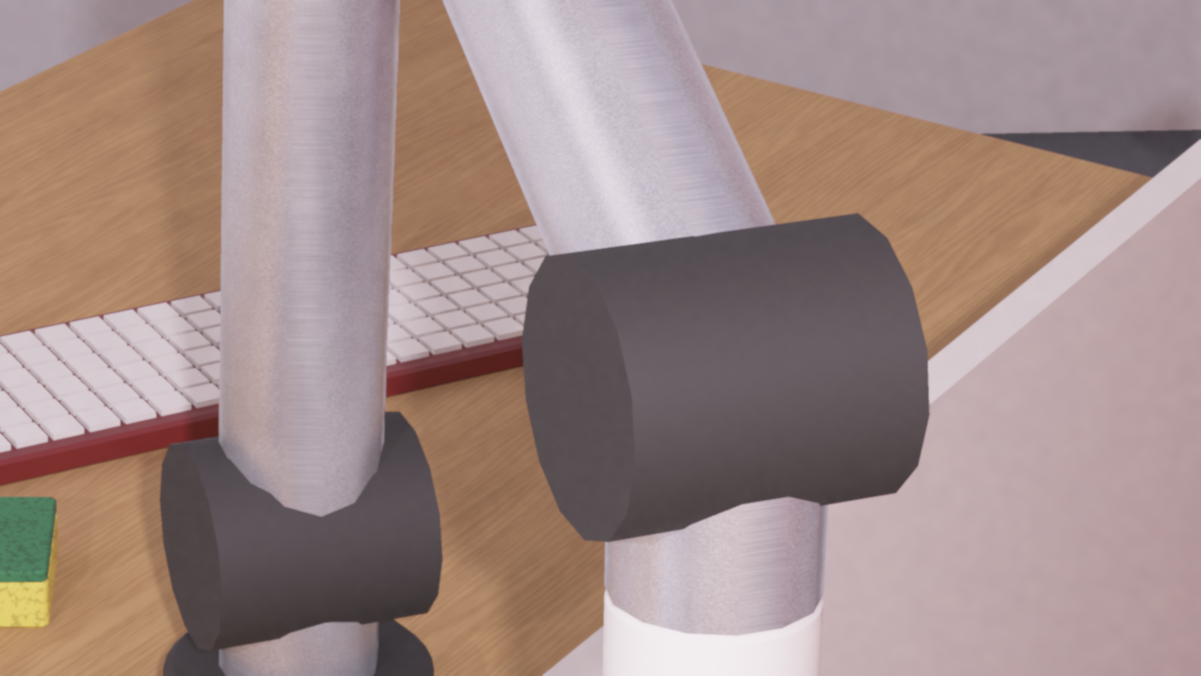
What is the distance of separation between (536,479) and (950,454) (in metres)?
0.221

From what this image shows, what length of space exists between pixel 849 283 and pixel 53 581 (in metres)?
0.680

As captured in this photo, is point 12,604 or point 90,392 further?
point 90,392

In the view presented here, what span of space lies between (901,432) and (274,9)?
1.286ft

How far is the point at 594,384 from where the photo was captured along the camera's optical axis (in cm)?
105.4

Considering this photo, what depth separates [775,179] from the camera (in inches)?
82.99

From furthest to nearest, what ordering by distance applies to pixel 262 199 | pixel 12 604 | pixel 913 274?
1. pixel 913 274
2. pixel 12 604
3. pixel 262 199

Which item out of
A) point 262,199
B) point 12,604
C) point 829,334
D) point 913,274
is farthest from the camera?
point 913,274

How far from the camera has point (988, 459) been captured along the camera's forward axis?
5.569 feet

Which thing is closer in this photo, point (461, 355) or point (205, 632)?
point (205, 632)

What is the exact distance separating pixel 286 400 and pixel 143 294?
1.679ft

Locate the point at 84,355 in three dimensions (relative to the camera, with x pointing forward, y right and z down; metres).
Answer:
(1.828, -0.260, 0.009)

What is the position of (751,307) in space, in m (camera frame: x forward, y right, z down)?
(1.048, 0.044, -0.009)

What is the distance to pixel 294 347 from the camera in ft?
4.685

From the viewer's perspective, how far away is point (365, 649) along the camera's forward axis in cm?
151.5

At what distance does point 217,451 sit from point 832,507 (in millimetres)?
266

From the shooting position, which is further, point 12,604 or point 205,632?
point 12,604

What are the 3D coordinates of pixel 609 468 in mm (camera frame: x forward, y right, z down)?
(1052, 3, 38)

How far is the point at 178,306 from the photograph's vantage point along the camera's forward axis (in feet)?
6.180

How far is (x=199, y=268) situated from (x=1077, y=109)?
2836 mm

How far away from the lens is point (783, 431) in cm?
104.9

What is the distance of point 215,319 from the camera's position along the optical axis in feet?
6.140

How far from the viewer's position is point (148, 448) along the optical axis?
5.808 feet
